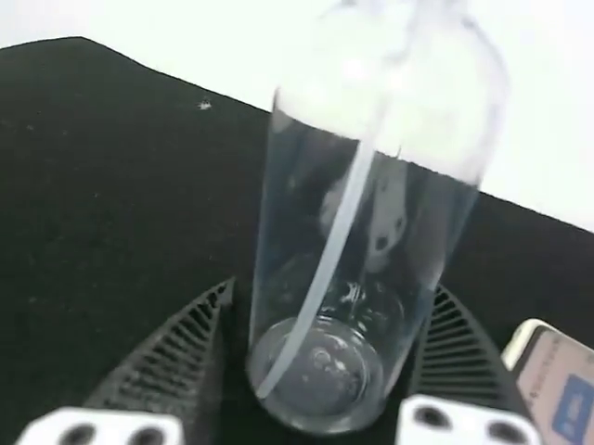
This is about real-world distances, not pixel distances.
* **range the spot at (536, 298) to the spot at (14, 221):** 21 centimetres
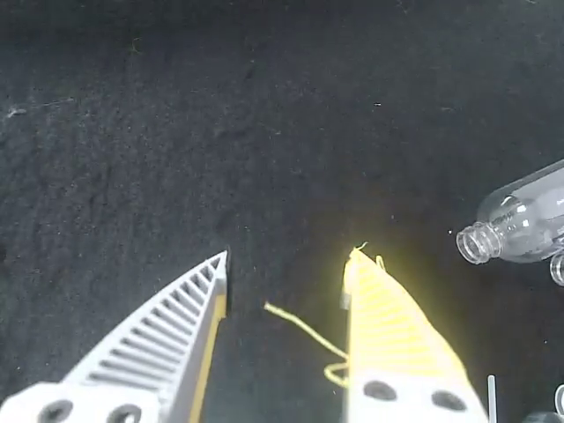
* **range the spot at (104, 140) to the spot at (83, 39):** 9 centimetres
